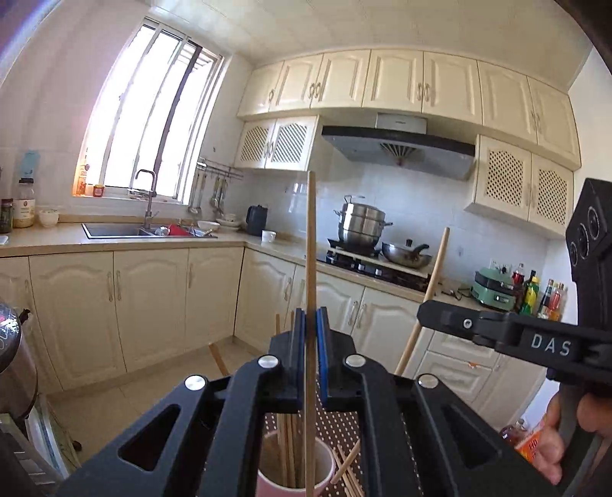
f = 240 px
Prompt: Point (220, 347) — depth (feet)? Roughly is fine.
Response: 5 feet.

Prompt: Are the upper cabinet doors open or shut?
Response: The upper cabinet doors are shut.

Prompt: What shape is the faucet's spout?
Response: Curved, like a hook

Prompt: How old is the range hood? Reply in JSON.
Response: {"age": null, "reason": "can't tell from the photo"}

Prompt: How far off is point (470, 225) from the pale wooden chopstick at (311, 237) (feet)? Roughly is fine.
Response: 6 feet.

Prompt: Give me the depth of point (505, 196). Use feet. Roughly is fine.
Response: 3 feet.

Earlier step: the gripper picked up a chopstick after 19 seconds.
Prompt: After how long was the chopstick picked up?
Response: The chopstick was picked up after 19 seconds.

Prompt: depth of point (233, 332)
Use feet. Roughly is fine.
Response: 5 feet.

